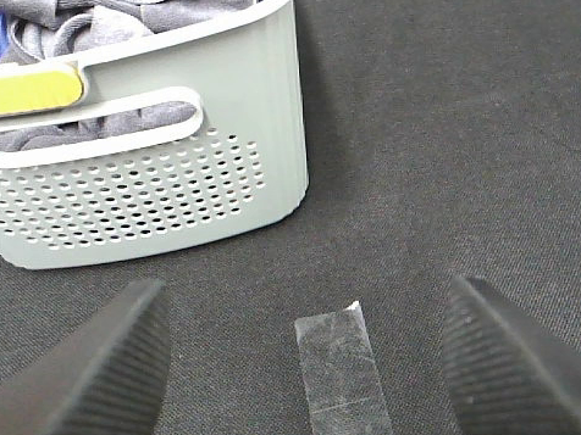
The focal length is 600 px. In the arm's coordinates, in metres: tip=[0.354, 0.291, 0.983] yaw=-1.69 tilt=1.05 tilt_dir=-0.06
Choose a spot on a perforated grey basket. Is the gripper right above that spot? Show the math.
Perforated grey basket: at (222, 129)
Going straight down, the gripper lands: below the image
Gap right in the image ≈ -0.057 m
Gap up in the image ≈ 0.184 m
Image right, in the arm's axes = (cos(yaw), sin(yaw)) = (cos(-1.69), sin(-1.69)) = (-0.119, -0.993)
Image up, in the arm's axes = (-sin(yaw), cos(yaw)) = (0.993, -0.119)
Move = gap right × image right + gap up × image up = -0.057 × (-0.119, -0.993) + 0.184 × (0.993, -0.119) = (0.189, 0.035) m
Goal = tip + move = (0.354, 0.291) + (0.189, 0.035) = (0.543, 0.326) m
Length of the move = √(0.189² + 0.035²) = 0.192 m
Lined up (within 0.02 m)? 0.192 ≥ 0.02, so no
